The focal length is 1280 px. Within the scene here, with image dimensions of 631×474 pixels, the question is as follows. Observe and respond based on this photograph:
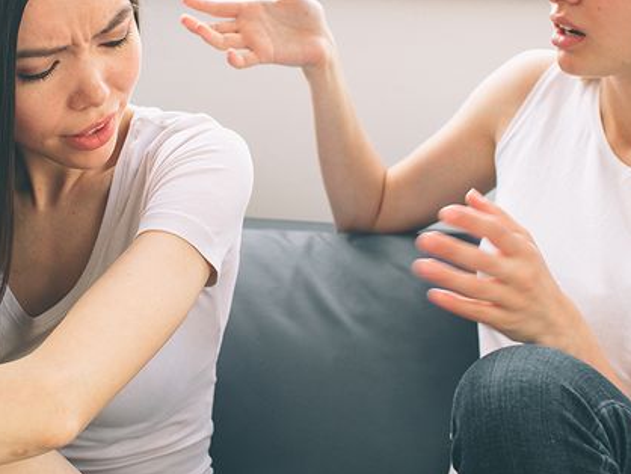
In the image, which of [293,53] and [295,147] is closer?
[293,53]

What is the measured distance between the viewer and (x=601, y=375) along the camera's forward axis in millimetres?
1208

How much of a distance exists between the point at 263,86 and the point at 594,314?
2.48 feet

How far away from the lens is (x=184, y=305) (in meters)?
1.27

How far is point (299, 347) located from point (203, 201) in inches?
15.3

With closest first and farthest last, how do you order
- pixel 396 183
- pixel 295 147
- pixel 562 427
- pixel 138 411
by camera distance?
pixel 562 427 < pixel 138 411 < pixel 396 183 < pixel 295 147

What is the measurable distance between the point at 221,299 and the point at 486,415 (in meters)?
0.36

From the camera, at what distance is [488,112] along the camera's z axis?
161 centimetres

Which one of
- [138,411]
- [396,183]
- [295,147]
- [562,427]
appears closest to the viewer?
[562,427]

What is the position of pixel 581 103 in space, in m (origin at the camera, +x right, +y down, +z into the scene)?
(0.31, -0.16, 1.51)

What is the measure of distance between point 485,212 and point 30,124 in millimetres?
470

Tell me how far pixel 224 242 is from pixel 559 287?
13.5 inches

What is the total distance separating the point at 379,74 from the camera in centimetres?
193

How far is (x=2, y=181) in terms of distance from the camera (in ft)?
4.42

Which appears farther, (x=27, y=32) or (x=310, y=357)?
(x=310, y=357)

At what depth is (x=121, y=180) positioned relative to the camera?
4.61 ft

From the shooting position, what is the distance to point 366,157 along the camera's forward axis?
1.64 metres

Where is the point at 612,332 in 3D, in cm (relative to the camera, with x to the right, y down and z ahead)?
(32, 10, 141)

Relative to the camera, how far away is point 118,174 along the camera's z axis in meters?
1.41

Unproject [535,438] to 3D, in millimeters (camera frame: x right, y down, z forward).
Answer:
(190, 175, 1144)

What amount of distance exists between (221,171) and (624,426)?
1.53 ft

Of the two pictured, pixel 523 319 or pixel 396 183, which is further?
pixel 396 183

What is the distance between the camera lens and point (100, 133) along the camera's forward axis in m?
1.31
